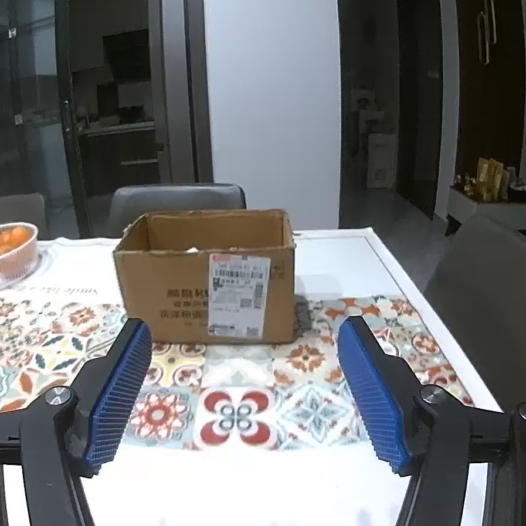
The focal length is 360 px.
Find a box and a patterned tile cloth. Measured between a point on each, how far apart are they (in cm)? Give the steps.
Box: at (200, 274), depth ≈ 44.7 cm
Patterned tile cloth: at (203, 396), depth ≈ 40.2 cm
Offset in the image plane ≈ 14.6 cm
Depth offset = 44.7 - 40.2 = 4.5 cm
Distance = √(offset in the image plane² + depth offset²) = √(14.6² + 4.5²) = 15.3 cm
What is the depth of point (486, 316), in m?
0.463
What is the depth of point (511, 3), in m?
1.782
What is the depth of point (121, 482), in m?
0.283
